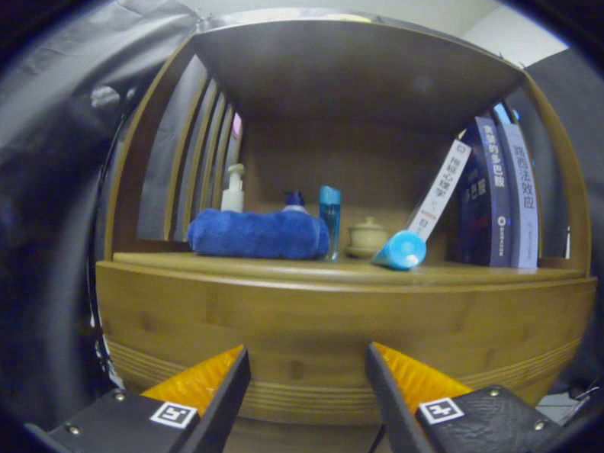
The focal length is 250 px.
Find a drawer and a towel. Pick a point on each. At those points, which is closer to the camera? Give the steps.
Drawer: pixel (342, 328), depth ≈ 15.5 cm
Towel: pixel (258, 234), depth ≈ 27.5 cm
Depths: 15.5 < 27.5
Closer to the camera: drawer
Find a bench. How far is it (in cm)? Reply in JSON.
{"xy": [502, 274], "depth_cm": 16.8}
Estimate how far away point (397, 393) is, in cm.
8.8
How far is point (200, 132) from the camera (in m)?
0.328
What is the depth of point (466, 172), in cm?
36.8
